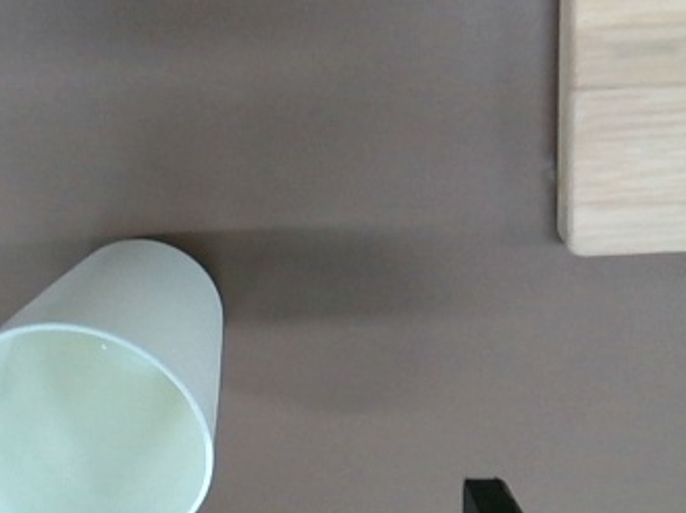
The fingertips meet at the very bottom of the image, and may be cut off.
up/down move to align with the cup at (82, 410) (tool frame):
down by 2 cm
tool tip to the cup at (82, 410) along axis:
10 cm
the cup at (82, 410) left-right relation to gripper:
left
